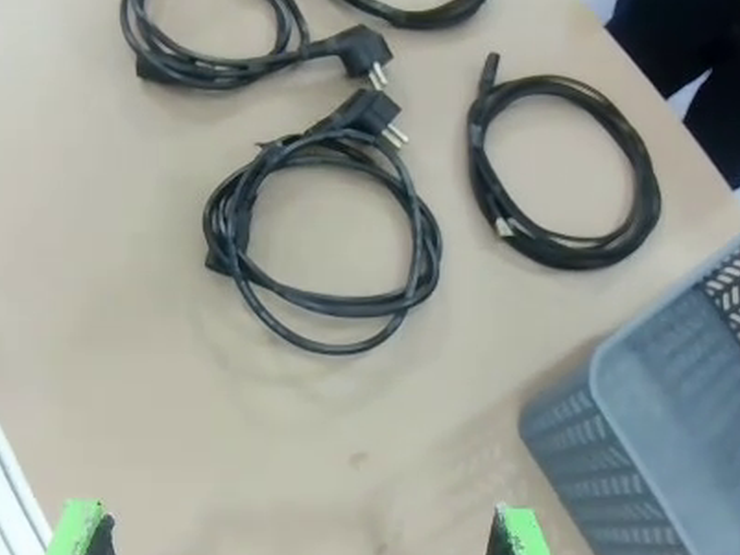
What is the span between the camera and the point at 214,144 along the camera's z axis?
472 mm

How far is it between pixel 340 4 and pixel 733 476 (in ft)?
1.614

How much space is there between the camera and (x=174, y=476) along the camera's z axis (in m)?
0.386

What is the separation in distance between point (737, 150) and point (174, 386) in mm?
840

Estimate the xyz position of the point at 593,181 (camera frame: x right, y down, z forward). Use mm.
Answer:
(178, -78, 513)

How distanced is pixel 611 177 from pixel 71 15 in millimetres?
467

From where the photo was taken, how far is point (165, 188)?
45.4cm

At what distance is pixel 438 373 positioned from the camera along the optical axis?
436mm

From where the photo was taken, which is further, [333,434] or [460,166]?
[460,166]

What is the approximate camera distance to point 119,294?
422 mm

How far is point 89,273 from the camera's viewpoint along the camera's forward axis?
424 millimetres

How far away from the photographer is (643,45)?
2.975 feet

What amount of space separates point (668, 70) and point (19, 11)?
0.856 metres

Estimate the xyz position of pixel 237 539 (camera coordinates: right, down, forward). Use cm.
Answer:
(-8.1, 15.8, 37.8)

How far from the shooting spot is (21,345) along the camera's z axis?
0.399 metres

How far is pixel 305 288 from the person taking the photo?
0.443 meters

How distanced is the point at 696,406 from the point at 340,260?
284mm

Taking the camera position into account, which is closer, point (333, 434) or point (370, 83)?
point (333, 434)

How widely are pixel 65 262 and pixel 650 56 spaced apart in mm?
856

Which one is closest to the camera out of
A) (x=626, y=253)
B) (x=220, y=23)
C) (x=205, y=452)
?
(x=205, y=452)

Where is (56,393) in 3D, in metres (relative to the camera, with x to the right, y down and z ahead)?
(-0.201, 0.072, 0.393)

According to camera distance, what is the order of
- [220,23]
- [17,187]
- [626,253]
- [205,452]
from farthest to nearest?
[220,23] > [626,253] > [17,187] > [205,452]
